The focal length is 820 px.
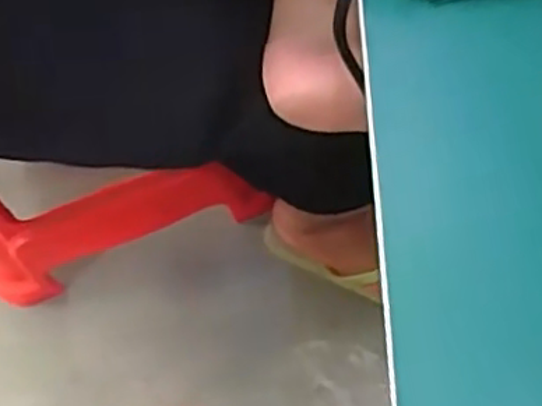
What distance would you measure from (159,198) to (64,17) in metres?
0.463

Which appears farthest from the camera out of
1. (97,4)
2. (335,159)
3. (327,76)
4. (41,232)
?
(41,232)

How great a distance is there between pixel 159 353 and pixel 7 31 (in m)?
0.648

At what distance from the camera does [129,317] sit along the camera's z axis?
1.127 m

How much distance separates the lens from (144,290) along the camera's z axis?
44.74 inches

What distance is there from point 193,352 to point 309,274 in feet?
0.601

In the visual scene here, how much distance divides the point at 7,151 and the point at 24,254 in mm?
460

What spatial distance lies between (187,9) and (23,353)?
699 mm

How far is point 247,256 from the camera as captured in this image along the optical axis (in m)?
1.119

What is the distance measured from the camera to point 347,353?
101.9 cm

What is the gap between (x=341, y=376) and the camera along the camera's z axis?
1011 millimetres

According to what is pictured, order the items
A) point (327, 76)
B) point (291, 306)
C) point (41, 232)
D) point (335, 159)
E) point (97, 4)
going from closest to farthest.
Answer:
point (327, 76), point (97, 4), point (335, 159), point (41, 232), point (291, 306)

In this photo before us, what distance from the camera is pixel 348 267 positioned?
3.547 ft

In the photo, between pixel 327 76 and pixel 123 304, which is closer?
pixel 327 76

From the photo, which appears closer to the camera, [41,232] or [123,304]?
[41,232]

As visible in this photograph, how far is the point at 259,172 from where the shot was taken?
66.1cm

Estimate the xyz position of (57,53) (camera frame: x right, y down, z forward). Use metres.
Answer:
(-0.137, -0.096, 0.551)

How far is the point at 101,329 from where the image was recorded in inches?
44.34

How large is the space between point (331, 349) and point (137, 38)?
56.4cm

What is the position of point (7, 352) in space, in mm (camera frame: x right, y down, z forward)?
(-348, 200, 1130)

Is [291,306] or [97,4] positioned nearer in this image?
[97,4]

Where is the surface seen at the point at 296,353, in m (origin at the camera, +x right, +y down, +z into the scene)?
(0.033, 0.191, 1.037)

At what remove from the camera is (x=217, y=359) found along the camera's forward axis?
3.532ft
